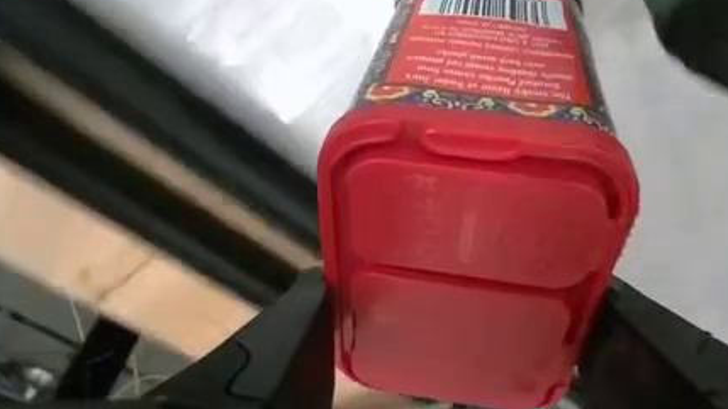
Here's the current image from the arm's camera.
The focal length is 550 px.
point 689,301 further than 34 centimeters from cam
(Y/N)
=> N
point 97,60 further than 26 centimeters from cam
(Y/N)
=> N
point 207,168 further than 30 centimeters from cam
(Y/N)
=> N
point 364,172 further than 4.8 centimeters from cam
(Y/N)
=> Y
